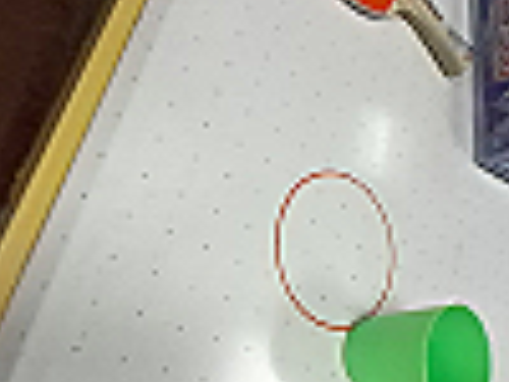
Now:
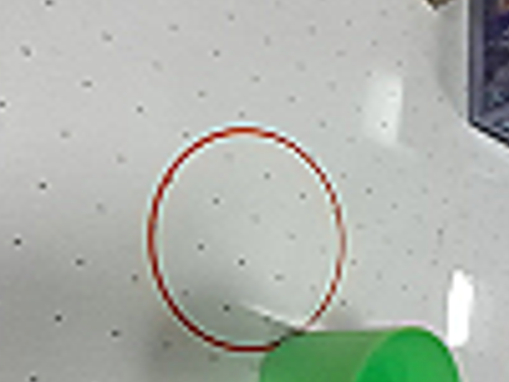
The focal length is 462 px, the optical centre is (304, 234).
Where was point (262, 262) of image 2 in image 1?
[342, 266]
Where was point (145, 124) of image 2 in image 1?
[271, 169]
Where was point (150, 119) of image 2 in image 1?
[273, 165]
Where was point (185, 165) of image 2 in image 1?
[295, 197]
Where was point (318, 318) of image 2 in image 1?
[379, 308]
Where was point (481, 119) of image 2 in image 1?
[484, 161]
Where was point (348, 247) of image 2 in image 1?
[397, 256]
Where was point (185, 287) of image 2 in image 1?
[298, 282]
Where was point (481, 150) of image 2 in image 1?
[485, 185]
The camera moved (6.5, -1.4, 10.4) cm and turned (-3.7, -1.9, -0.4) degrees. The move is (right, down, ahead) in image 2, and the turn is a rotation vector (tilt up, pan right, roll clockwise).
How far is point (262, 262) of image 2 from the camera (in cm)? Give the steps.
Same point in image 1: (342, 266)
Lens distortion: small
Without the rotation = (342, 266) rotated by (3.7, 1.9, 0.4) degrees = (357, 236)
Shift in x = 357 − 262 = 95 px
Pixels from centre = 357 − 304 = 53 px
Depth = (focal length × move right − pixels from centre × move ahead) ÷ shift = (462 × 6.5 − 53 × 10.4) ÷ 95 = (3003 − 551.2) ÷ 95 = 2451.8 ÷ 95 = 25.8 cm
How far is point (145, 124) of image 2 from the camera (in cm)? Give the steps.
Same point in image 1: (271, 169)
Lens distortion: small
Without the rotation = (271, 169) rotated by (3.7, 1.9, 0.4) degrees = (287, 138)
Shift in x = 287 − 145 = 142 px
Pixels from centre = 287 − 304 = -17 px
Depth = (focal length × move right − pixels from centre × move ahead) ÷ shift = (462 × 6.5 − (-17) × 10.4) ÷ 142 = (3003 − (-176.8)) ÷ 142 = 3179.8 ÷ 142 = 22.4 cm
